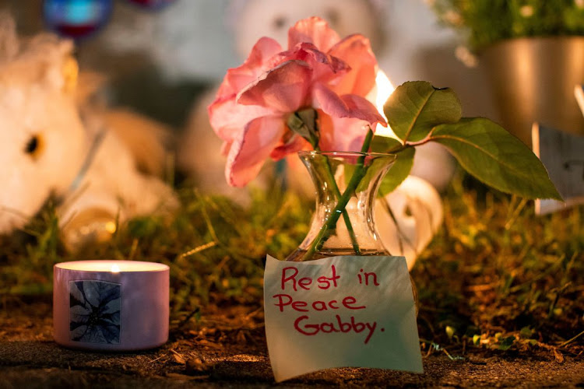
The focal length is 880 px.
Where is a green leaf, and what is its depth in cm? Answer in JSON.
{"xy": [497, 158], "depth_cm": 58.1}
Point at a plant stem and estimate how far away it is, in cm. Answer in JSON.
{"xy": [341, 201], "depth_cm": 58.4}
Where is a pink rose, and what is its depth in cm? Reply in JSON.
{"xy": [293, 92], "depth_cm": 57.9}
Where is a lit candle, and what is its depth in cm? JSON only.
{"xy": [110, 305], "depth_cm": 56.9}
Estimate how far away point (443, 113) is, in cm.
56.9
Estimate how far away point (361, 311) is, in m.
0.550
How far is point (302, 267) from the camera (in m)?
0.555
